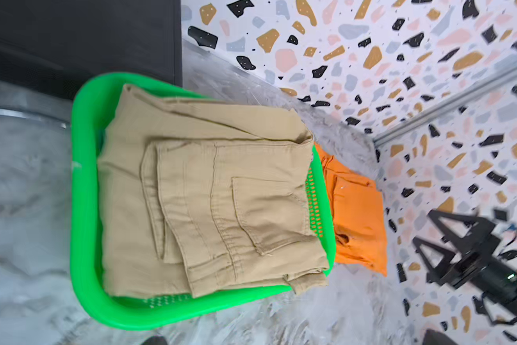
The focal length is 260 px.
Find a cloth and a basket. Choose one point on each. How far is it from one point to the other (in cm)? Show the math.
Cloth: pixel (203, 165), depth ≈ 33.8 cm
Basket: pixel (119, 311), depth ≈ 24.2 cm
Gap across the image ≈ 14.2 cm
Depth gap = 33.8 - 24.2 = 9.6 cm
Distance = sqrt(gap across the image^2 + depth gap^2) = sqrt(14.2^2 + 9.6^2) = 17.1 cm
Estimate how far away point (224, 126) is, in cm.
35.4
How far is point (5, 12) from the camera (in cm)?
26.3
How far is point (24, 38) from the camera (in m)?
0.268
